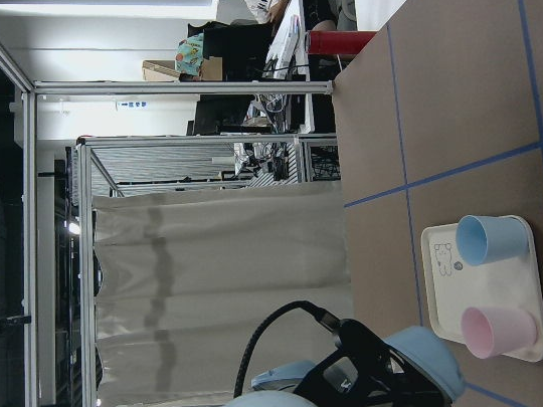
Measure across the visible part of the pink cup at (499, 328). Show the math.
Physical span ~ 6.7 cm
Edge pixels: (499, 308), (499, 354)
Span in the image = 354 - 308 = 46 px
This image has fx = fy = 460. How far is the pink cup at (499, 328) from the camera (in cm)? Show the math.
Distance = focal length * physical span / span in the image = 460 * 6.7 / 46 = 67.0 cm
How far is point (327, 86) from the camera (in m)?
1.472
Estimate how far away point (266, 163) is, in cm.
265.5
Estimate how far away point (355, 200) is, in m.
1.360
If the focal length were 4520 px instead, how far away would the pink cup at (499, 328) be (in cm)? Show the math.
Distance = focal length * physical span / span in the image = 4520 * 6.7 / 46 = 658.3 cm
